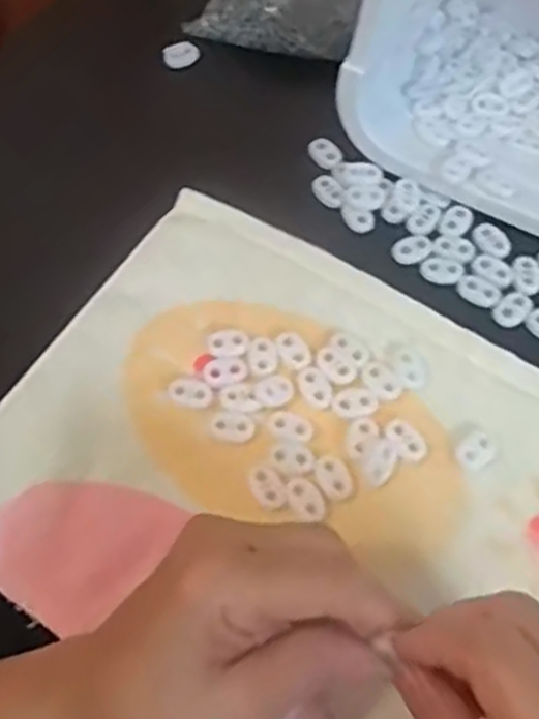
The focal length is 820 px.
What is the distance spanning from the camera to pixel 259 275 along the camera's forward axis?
0.445 metres

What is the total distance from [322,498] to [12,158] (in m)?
0.414

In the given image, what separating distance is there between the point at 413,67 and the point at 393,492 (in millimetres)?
260

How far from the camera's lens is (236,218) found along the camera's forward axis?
46.1 centimetres

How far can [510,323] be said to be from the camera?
44.2 centimetres

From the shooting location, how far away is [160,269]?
444mm

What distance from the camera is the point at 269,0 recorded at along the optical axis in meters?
0.503

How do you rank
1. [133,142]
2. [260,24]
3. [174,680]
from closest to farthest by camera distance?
1. [174,680]
2. [260,24]
3. [133,142]

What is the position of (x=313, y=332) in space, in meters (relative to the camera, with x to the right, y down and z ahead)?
(0.023, -0.016, 0.438)

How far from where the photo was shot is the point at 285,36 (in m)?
0.504

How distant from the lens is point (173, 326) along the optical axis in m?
0.432

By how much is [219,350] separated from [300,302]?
0.054 m

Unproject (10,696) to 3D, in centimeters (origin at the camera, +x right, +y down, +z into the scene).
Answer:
(-10.0, 12.8, 32.2)

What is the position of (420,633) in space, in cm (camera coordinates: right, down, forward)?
(5.1, 9.3, 29.9)

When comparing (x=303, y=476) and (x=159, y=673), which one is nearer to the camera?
(x=159, y=673)

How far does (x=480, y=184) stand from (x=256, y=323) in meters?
0.154

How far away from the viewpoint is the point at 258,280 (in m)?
0.444

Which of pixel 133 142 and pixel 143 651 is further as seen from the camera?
pixel 133 142

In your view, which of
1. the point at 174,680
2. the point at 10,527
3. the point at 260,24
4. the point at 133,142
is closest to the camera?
the point at 174,680

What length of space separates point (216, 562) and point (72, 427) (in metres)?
0.151

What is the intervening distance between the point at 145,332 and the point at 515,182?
22.9cm

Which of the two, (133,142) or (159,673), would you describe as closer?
(159,673)

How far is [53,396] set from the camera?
413 millimetres
